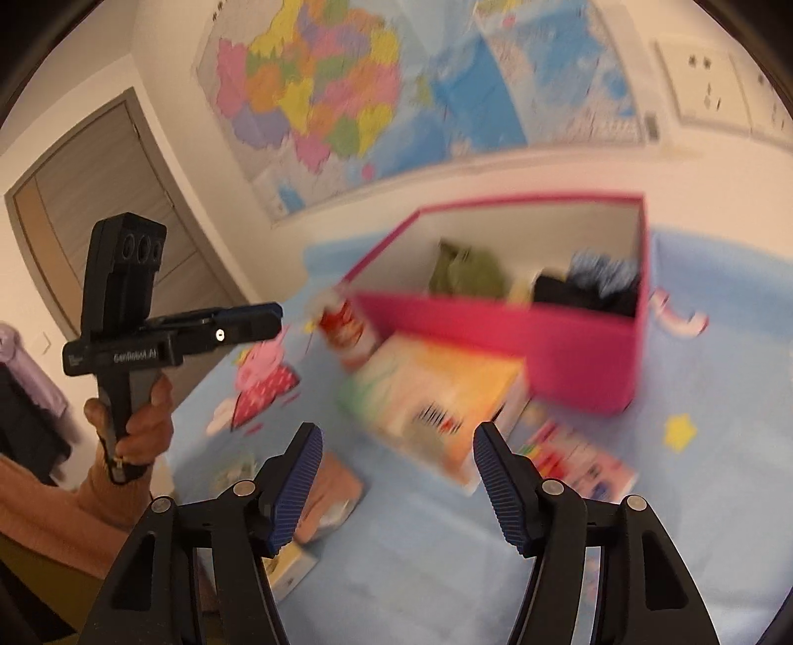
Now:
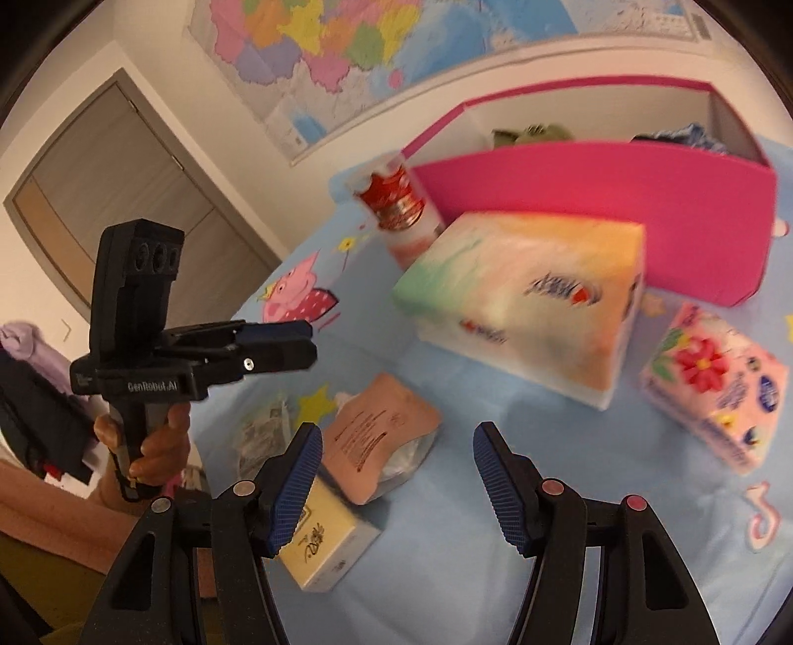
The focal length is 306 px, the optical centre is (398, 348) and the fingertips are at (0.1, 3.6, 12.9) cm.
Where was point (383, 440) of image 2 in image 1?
[323, 499]
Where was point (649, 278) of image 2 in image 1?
[534, 392]
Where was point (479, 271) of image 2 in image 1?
[390, 395]
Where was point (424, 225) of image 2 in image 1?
[362, 344]
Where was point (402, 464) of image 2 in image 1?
[334, 518]
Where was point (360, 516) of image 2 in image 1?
[303, 550]
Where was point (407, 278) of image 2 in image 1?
[344, 389]
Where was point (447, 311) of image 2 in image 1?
[366, 421]
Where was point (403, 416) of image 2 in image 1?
[337, 483]
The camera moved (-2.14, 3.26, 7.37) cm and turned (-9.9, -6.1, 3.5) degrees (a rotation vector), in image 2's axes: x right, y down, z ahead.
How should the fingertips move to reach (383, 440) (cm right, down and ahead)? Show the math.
Same point in image 1: (323, 499)
Lens distortion: too large to triangulate
Estimated depth: about 15.9 cm
Right of the camera = (x - centre x) * depth / focal length = (383 - 398) * 15.9 / 306 = -0.8 cm
Down from the camera = (y - centre y) * depth / focal length = (440 - 348) * 15.9 / 306 = 4.8 cm
From the fingertips = (right, down, depth) - fingertips = (-0.8, 4.8, 15.9) - (0.1, 3.6, 12.9) = (-0.9, 1.2, 3.0) cm
Between the fingers? no
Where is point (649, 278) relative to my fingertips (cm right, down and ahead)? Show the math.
Same point in image 1: (534, 392)
Lens distortion: too large to triangulate
Estimated depth: about 13.5 cm
Right of the camera: about 15.1 cm
Down from the camera: about -4.2 cm
From the fingertips = (right, down, depth) - fingertips = (15.1, -4.2, 13.5) - (0.1, 3.6, 12.9) = (15.0, -7.8, 0.6) cm
Between the fingers? no
